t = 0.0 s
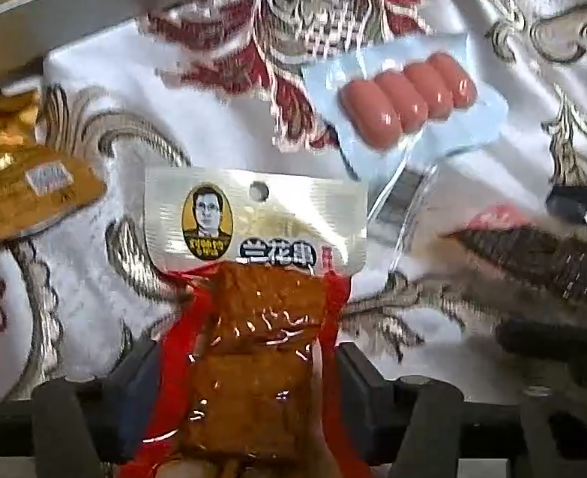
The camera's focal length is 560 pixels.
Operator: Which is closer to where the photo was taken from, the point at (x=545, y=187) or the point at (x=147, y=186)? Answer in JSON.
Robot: {"value": "point at (x=147, y=186)"}
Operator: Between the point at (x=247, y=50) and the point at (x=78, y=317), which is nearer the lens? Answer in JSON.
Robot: {"value": "point at (x=78, y=317)"}
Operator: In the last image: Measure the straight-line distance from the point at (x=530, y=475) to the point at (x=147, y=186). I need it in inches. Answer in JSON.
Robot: {"value_in": 5.7}
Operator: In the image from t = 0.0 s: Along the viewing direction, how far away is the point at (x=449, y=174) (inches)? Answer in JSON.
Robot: {"value_in": 9.1}
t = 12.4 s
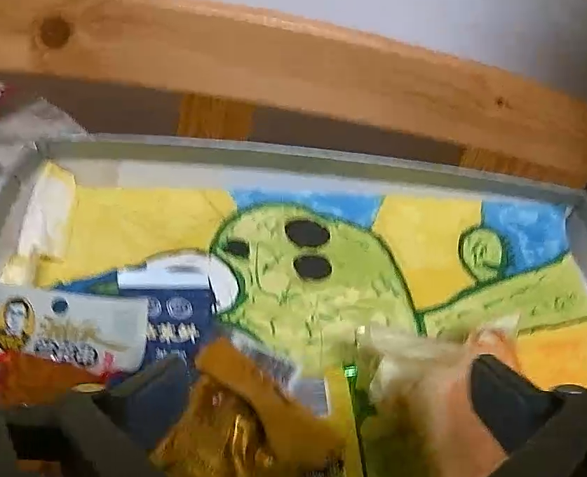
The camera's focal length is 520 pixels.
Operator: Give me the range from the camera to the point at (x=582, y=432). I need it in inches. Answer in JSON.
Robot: {"value_in": 3.0}
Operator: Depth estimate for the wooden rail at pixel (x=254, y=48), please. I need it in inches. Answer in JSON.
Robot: {"value_in": 11.4}
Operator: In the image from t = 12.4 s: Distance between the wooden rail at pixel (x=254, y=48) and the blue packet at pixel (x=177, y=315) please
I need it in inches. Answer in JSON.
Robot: {"value_in": 6.2}
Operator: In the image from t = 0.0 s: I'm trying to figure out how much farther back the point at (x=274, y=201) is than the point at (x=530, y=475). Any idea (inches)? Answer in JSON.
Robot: {"value_in": 4.8}
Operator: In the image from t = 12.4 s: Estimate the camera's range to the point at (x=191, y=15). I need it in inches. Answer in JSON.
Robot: {"value_in": 10.9}
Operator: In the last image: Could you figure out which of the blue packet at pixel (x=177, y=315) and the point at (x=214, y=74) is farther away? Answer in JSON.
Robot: {"value": "point at (x=214, y=74)"}
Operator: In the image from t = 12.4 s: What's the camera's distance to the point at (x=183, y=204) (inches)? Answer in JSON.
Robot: {"value_in": 11.3}
